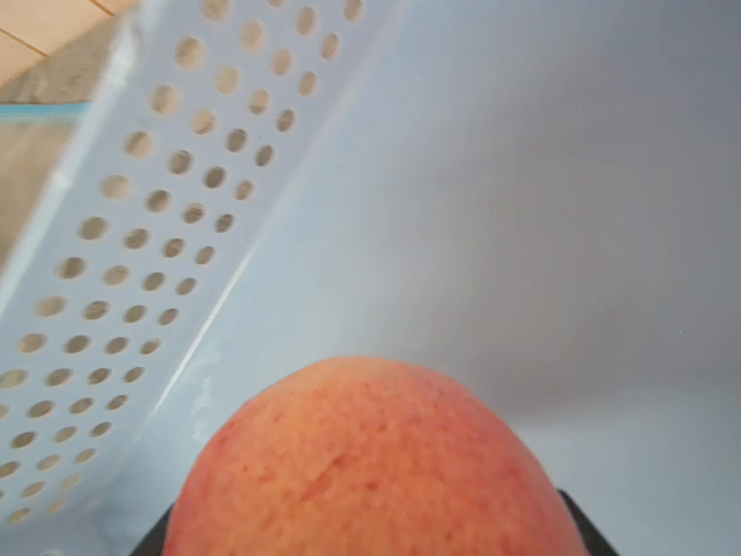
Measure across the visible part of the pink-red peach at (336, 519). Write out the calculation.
Physical size ≈ 6.2 cm
Opposite edges: (171, 519), (570, 519)
Apparent size = 570 - 171 = 399 px
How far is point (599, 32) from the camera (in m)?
0.137
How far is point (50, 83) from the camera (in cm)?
30.7
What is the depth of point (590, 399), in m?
0.129
